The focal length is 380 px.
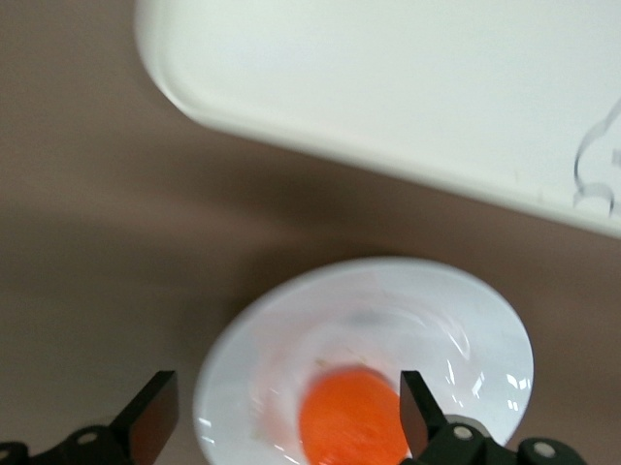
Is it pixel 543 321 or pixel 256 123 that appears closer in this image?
pixel 256 123

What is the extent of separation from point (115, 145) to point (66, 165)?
0.096 ft

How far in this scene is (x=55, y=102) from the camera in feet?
0.629

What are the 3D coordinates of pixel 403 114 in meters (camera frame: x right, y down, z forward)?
(0.051, -0.070, 0.214)

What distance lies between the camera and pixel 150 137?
0.668ft

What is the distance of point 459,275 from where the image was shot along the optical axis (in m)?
0.232

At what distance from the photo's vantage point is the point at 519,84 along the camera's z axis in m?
0.214

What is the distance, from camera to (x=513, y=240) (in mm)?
256

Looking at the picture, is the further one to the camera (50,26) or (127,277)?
(127,277)

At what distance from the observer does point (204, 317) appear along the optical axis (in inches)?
9.82

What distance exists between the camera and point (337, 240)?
24.0cm

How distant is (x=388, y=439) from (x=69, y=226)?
0.227 meters

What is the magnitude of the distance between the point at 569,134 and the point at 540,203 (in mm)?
46

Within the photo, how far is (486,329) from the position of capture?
0.255 meters

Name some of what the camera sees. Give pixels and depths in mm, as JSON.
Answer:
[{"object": "orange", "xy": [351, 422], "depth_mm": 231}, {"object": "plate", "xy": [389, 299], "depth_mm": 251}]

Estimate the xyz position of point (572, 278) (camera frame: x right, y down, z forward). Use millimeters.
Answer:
(191, 31, 274)

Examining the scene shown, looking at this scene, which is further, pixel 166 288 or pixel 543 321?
pixel 543 321

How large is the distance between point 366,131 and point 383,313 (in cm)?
12.2
